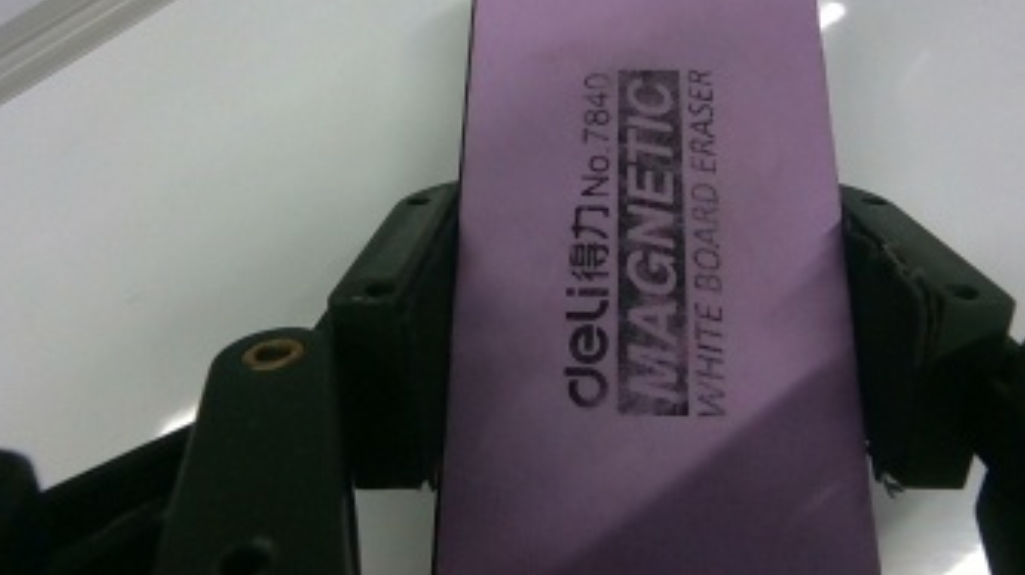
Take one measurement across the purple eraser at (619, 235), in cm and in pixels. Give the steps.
Physical size ~ 4.6 cm
Edges: (463, 235), (839, 235)
Apparent size = 839 - 463 = 376 px
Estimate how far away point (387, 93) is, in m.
0.133
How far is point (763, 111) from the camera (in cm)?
8.6
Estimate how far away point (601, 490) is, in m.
0.072
